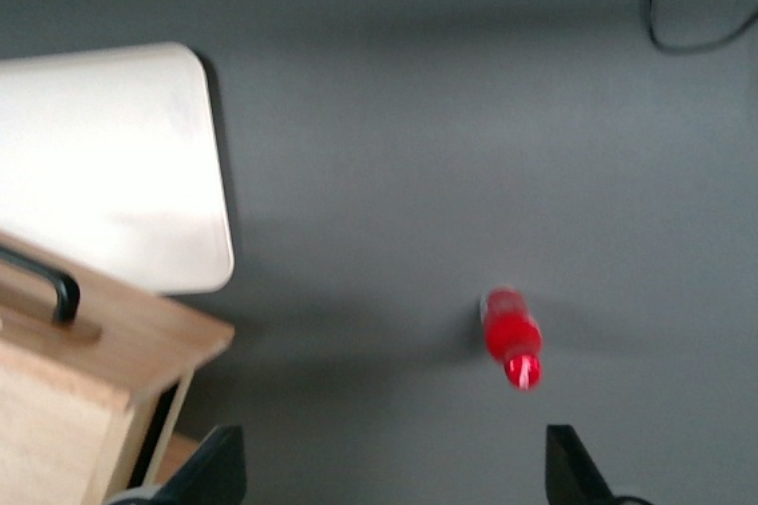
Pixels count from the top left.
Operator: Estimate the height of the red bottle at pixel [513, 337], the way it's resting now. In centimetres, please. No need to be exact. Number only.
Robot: 19
